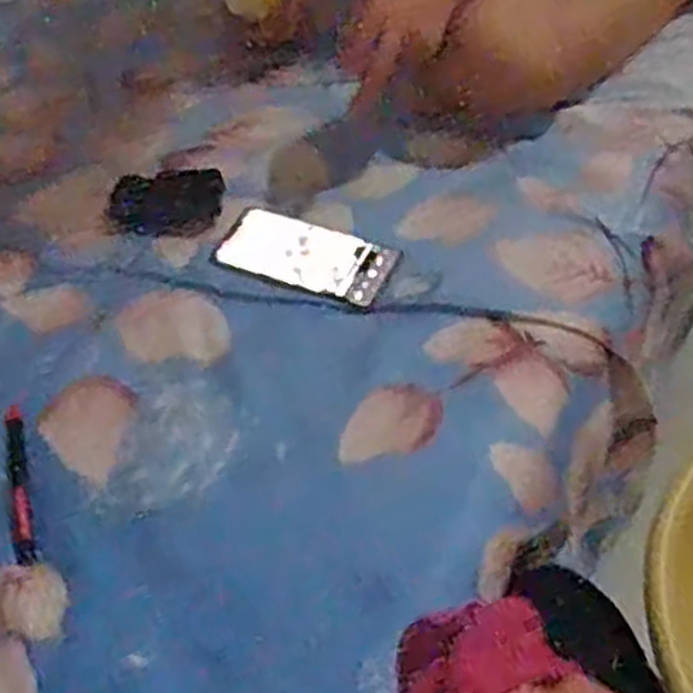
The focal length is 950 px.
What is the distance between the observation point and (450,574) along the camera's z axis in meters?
0.65

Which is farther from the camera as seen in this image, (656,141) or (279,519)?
(656,141)

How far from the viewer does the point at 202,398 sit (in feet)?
2.44

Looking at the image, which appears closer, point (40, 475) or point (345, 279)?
point (40, 475)

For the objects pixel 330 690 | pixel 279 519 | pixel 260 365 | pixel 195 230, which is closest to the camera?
pixel 330 690

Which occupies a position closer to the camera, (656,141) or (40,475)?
(40,475)

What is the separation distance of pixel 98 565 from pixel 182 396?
15.2cm

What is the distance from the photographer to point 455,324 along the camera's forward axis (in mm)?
770

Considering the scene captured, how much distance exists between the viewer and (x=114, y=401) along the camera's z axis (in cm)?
74.4

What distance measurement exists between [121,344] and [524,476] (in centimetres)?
34.6

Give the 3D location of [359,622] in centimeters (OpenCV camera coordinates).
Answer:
(0.9, 18.1, 63.2)

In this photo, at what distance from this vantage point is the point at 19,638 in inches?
24.30

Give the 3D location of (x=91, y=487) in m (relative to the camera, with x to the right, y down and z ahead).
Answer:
(-0.184, 0.102, 0.687)

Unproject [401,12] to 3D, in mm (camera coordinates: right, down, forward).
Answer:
(54, -331, 933)

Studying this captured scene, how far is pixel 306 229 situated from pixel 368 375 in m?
0.18

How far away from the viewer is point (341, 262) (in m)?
0.83

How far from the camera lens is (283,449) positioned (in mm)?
711

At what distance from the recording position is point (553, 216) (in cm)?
83.6

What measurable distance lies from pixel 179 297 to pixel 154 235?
0.09 m

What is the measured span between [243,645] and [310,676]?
49 millimetres

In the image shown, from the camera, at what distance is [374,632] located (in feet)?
2.05

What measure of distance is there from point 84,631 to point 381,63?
0.61 metres

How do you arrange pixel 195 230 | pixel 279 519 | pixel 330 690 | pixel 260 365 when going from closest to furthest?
1. pixel 330 690
2. pixel 279 519
3. pixel 260 365
4. pixel 195 230
